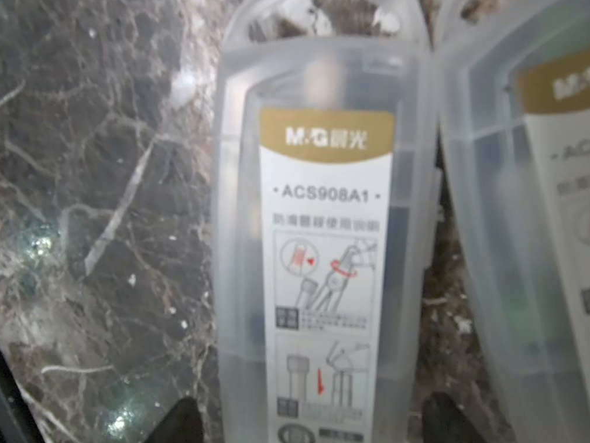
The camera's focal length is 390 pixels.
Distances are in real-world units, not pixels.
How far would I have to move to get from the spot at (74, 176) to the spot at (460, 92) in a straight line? 9.8 cm
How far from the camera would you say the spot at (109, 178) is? 10.5 cm
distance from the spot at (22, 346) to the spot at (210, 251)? 7.8 cm
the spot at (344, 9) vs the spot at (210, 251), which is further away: The spot at (210, 251)
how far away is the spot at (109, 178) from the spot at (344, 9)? 7.1 cm
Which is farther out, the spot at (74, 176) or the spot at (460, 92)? The spot at (74, 176)
